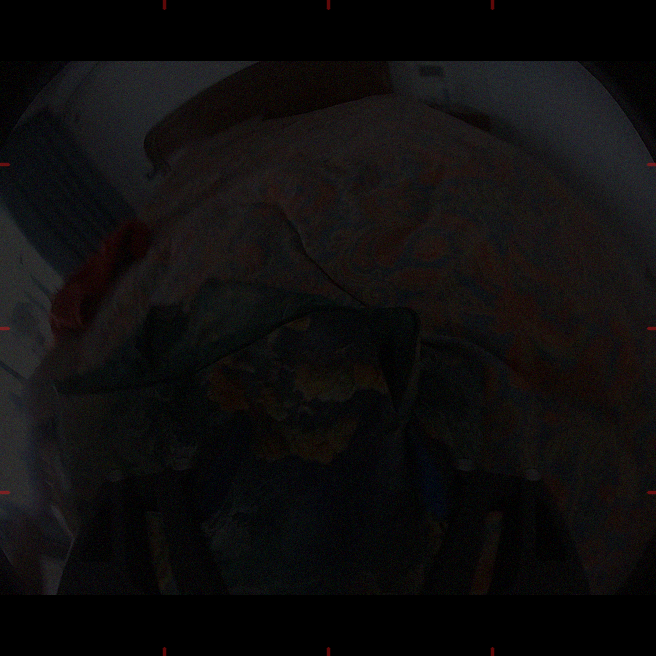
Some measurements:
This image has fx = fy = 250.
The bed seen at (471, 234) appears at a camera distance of 21.5 cm.
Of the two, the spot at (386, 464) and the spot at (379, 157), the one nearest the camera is the spot at (386, 464).
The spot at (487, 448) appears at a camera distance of 13.1 cm.
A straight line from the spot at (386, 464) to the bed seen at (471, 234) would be 24.4 cm long.
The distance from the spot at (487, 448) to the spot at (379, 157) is 41.9 cm.
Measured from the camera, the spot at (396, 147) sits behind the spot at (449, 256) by 10.5 cm.
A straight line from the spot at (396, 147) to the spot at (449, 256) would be 26.8 cm long.
